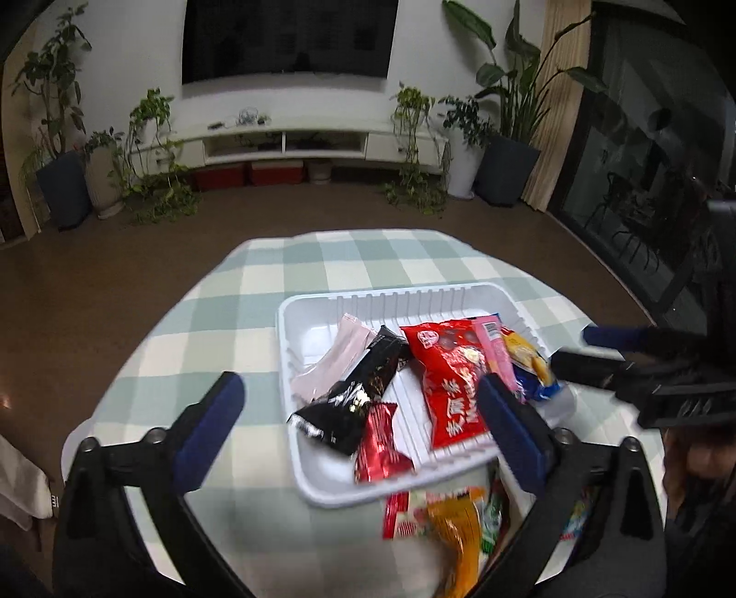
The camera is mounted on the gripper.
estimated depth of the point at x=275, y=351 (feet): 0.9
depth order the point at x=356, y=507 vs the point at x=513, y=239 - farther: point at x=513, y=239
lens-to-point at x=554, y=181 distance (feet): 6.0
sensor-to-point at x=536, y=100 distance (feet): 4.3
